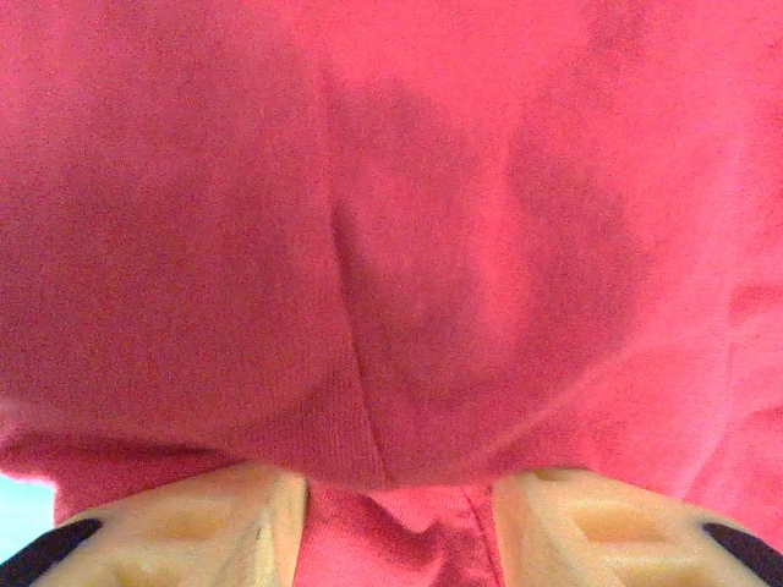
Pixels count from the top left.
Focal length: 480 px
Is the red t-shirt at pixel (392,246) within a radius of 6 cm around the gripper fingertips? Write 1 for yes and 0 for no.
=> 1
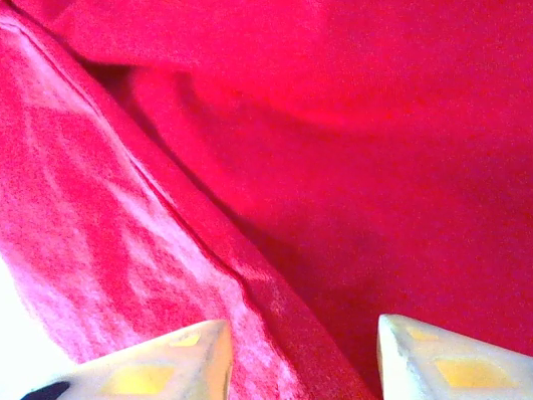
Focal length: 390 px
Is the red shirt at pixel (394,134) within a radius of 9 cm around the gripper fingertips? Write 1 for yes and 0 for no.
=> 1
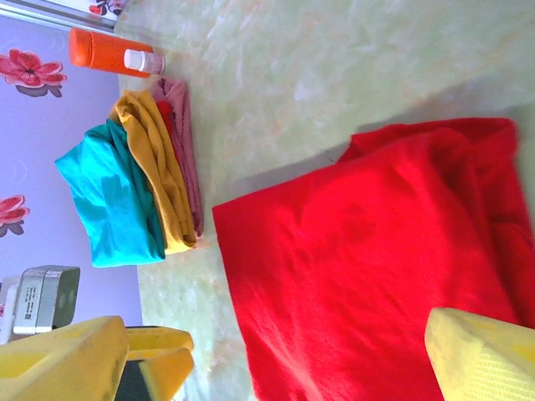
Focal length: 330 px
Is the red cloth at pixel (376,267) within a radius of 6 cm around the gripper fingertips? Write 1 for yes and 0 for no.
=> 0
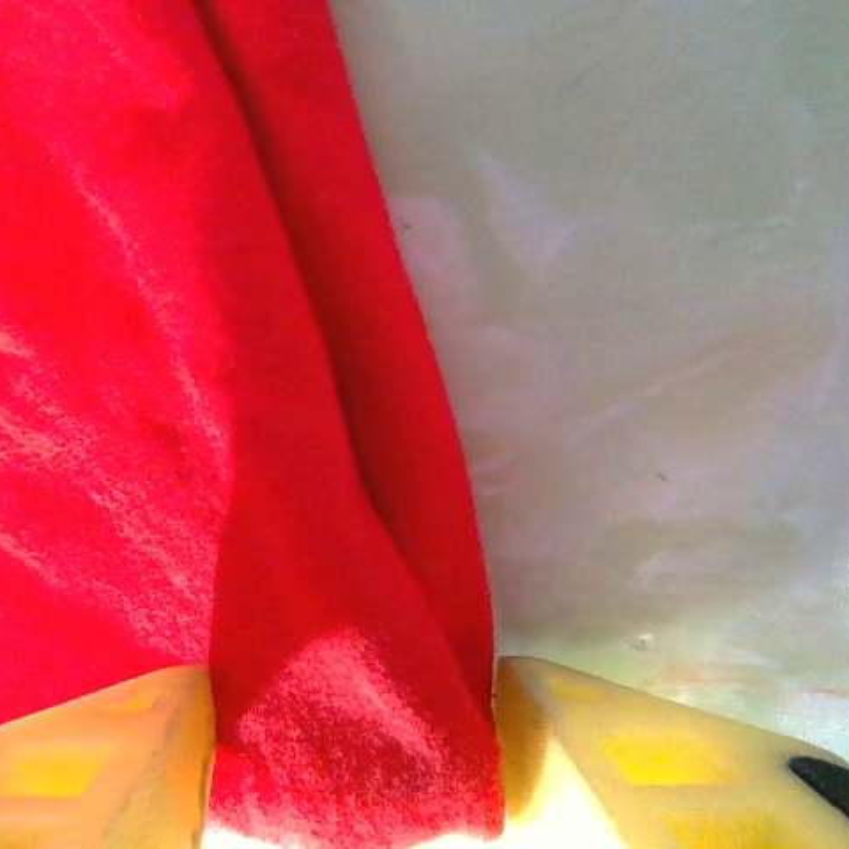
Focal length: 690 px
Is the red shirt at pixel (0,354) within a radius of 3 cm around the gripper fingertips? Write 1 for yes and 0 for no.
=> 0
